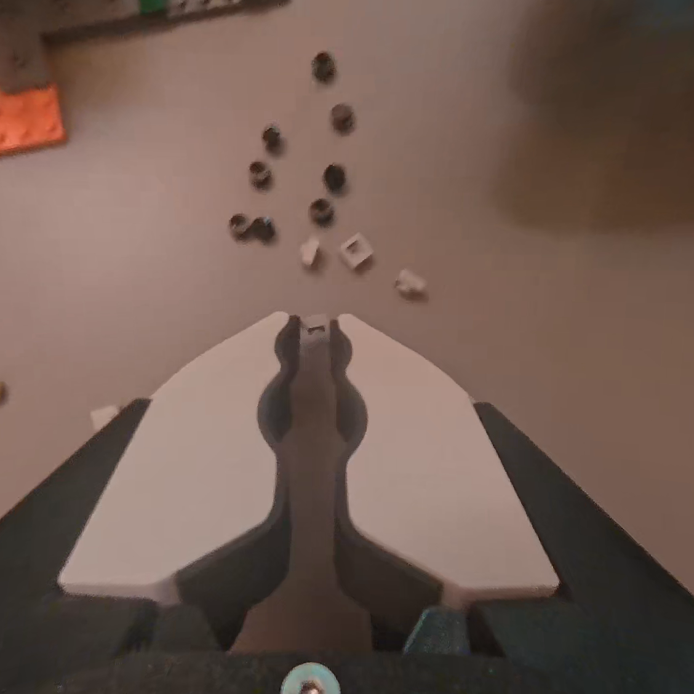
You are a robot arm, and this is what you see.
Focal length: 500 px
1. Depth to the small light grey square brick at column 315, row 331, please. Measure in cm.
15.7
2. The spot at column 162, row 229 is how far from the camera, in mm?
156
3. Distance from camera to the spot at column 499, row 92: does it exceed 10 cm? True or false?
true
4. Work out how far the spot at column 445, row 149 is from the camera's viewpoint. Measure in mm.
166
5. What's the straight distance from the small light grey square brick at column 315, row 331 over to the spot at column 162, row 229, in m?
0.059
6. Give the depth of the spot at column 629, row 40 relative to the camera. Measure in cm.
17.5
